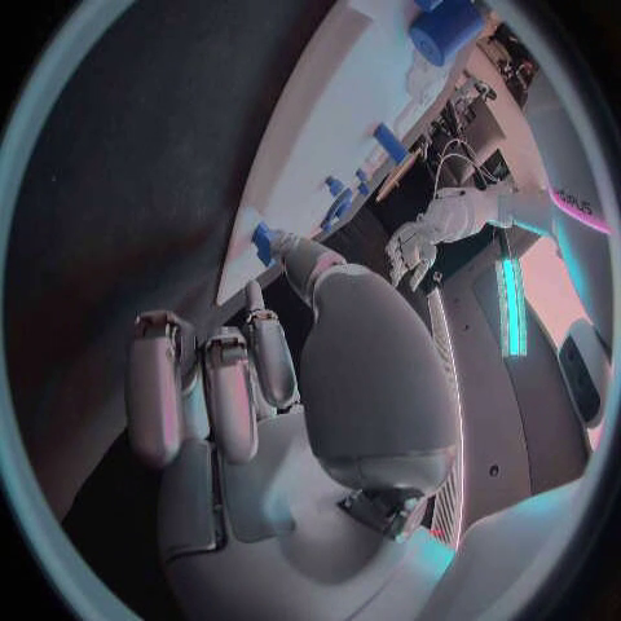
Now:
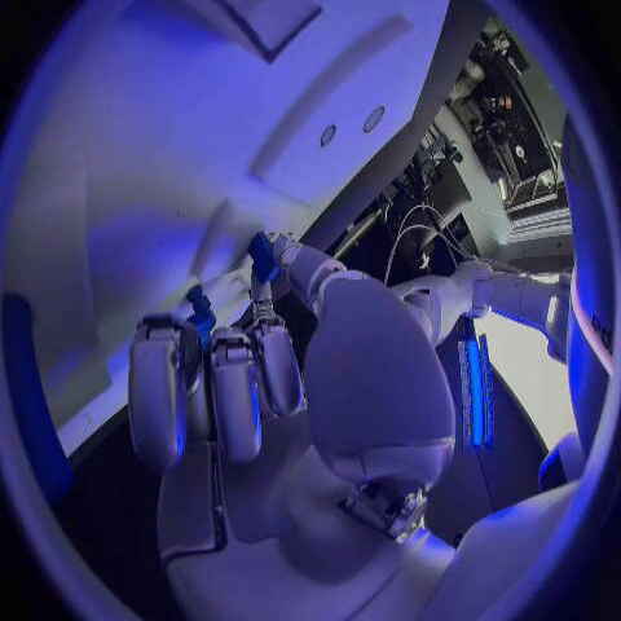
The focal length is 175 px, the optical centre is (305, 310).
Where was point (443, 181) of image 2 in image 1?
[477, 119]
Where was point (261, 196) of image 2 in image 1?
[394, 131]
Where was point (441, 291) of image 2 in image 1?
[471, 194]
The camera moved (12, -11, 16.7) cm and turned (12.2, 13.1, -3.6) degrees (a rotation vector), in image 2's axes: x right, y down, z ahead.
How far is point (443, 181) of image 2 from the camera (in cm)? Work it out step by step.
Same point in image 1: (477, 119)
Lens distortion: too large to triangulate
Depth ≈ 91.9 cm
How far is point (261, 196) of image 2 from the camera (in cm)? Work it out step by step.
Same point in image 1: (394, 131)
Lens distortion: too large to triangulate
Depth ≈ 9.2 cm
